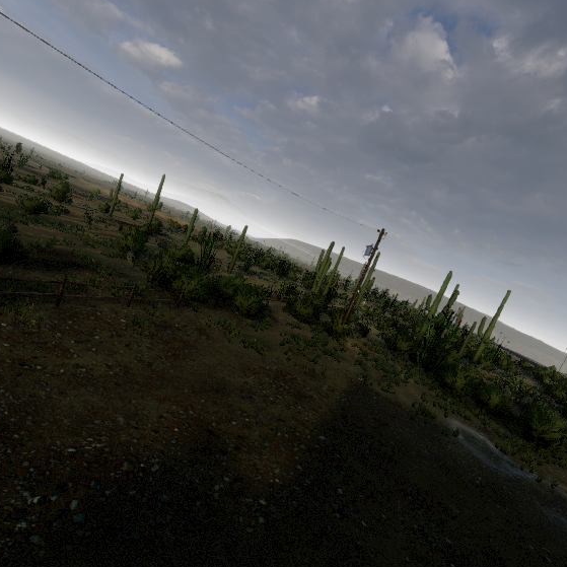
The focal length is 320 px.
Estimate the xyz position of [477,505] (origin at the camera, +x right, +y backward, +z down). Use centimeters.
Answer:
(518, -823, 594)

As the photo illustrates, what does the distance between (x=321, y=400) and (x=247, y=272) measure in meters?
33.5

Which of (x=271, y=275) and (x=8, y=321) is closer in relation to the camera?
(x=8, y=321)

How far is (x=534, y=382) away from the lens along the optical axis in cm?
4500

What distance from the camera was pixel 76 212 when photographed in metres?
43.2

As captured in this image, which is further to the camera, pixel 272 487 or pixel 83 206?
pixel 83 206

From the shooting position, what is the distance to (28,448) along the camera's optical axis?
4928 millimetres

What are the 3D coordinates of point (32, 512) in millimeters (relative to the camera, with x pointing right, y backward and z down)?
(-3076, -3991, 2830)

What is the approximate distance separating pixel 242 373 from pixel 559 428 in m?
15.0

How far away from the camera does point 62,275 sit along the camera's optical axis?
13.7 m

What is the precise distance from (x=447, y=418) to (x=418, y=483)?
8127mm

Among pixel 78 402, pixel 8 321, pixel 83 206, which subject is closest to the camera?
pixel 78 402

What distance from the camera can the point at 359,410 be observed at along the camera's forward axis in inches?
461

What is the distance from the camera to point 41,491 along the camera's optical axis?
4.32 m

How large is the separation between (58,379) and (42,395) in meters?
0.68

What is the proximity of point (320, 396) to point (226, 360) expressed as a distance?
11.9 feet

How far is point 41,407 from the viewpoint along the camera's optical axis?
234 inches

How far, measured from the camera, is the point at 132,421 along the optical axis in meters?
6.35

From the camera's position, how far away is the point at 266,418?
27.9ft

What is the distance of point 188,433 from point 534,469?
45.0 ft

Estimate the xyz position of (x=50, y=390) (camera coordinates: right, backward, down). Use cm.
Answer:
(-459, -649, 212)

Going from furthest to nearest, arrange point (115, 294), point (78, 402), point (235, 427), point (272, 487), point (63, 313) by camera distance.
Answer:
point (115, 294) > point (63, 313) > point (235, 427) > point (78, 402) > point (272, 487)
